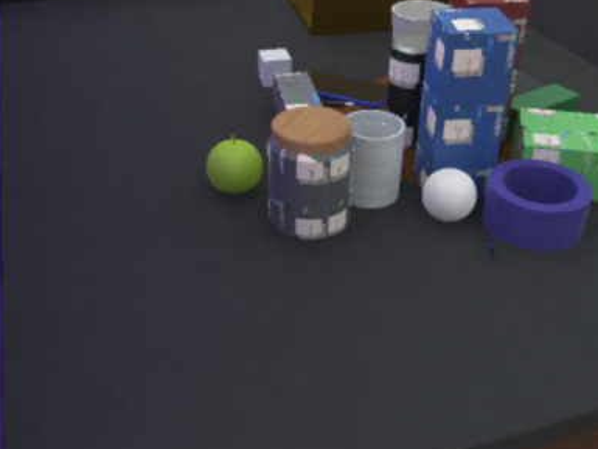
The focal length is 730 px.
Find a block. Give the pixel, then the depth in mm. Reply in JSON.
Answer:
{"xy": [274, 64], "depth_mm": 1050}

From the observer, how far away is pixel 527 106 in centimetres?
91.8

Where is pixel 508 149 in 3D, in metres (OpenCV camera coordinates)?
(0.264, -0.094, 0.918)

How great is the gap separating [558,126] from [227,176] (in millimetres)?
382

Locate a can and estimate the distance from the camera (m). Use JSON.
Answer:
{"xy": [407, 83], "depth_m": 0.859}

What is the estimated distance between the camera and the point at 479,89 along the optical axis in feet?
2.442

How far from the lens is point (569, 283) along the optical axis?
707 millimetres

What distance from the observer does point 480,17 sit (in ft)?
2.440

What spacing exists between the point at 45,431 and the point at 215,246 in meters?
0.257

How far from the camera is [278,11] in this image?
4.395 ft

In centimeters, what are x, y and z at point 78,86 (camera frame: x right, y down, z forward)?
(-32.3, -20.3, 106.5)

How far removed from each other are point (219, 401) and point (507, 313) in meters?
0.274

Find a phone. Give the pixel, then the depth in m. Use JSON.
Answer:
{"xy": [348, 89], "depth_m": 1.042}

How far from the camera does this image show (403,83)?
862mm

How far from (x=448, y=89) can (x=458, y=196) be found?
11.0 centimetres

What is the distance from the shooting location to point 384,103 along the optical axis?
3.346 feet

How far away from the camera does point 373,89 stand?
1.043 metres
